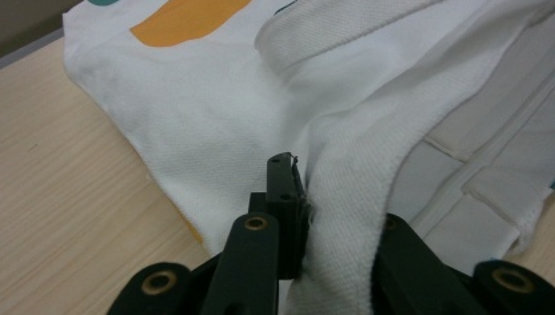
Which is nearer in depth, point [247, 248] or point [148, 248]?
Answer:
Point [247, 248] is closer.
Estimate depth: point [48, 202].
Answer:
Estimated at 8.2 inches.
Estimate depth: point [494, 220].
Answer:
I'd estimate 5.5 inches.
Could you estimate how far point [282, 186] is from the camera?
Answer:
I'd estimate 3.4 inches.
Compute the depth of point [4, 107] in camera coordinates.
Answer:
11.8 inches from the camera.
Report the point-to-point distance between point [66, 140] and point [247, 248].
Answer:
Straight line: 10.0 inches.
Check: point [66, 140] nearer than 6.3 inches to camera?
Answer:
no
